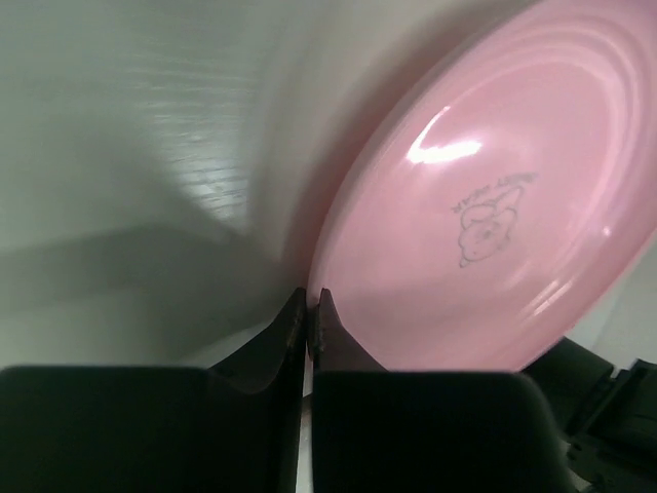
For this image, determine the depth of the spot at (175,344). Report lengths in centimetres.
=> approx. 12.5 centimetres
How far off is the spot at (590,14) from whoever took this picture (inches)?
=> approx. 5.3 inches
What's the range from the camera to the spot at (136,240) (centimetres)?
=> approx. 10.4 centimetres
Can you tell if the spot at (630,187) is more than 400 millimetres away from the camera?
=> no
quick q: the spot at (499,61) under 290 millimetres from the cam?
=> yes
